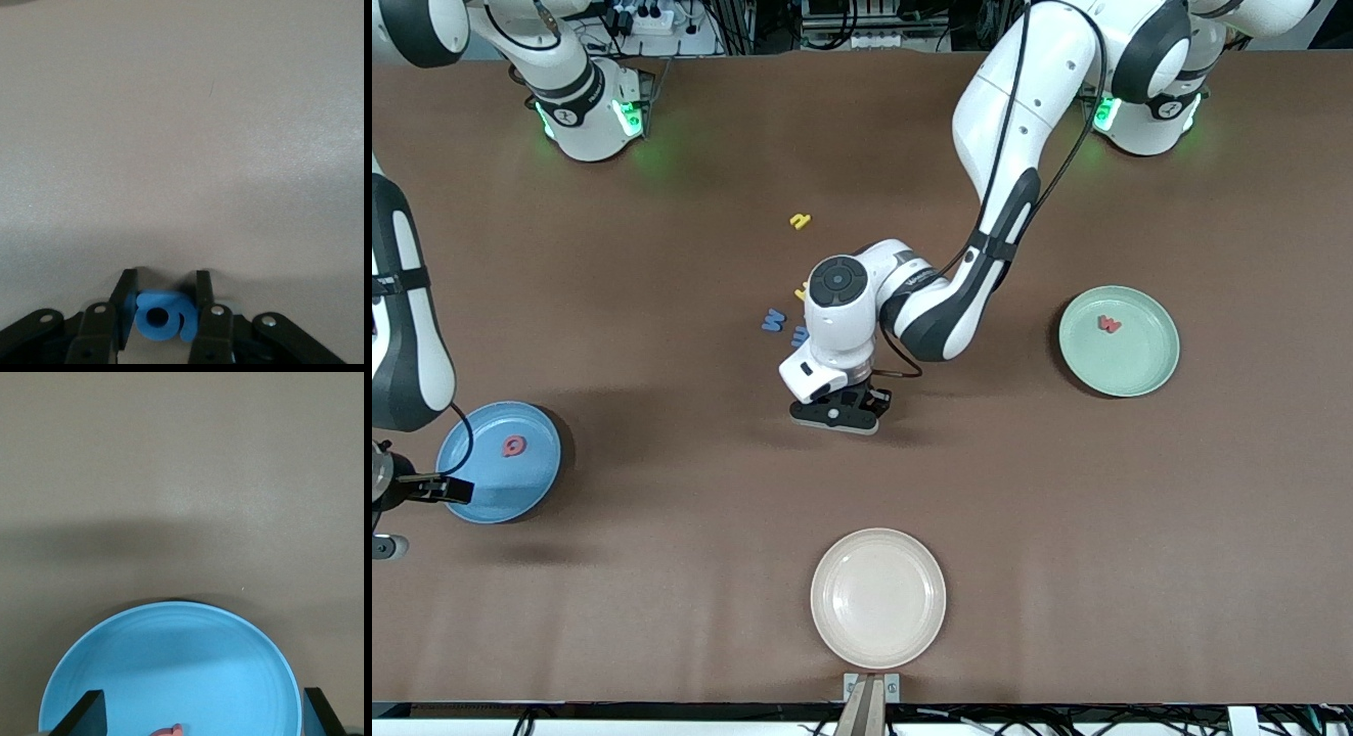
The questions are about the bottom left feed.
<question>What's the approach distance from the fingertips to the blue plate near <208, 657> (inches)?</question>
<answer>4.0</answer>
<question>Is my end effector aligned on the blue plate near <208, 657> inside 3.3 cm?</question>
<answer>yes</answer>
